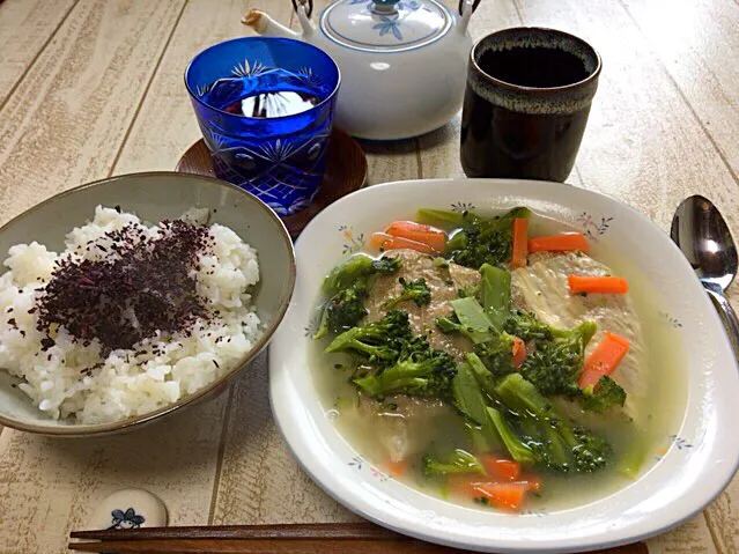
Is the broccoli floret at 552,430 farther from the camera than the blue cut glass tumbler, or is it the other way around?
blue cut glass tumbler
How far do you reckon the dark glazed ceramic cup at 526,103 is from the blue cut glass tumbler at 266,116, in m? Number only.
0.147
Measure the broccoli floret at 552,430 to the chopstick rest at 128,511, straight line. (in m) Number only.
0.198
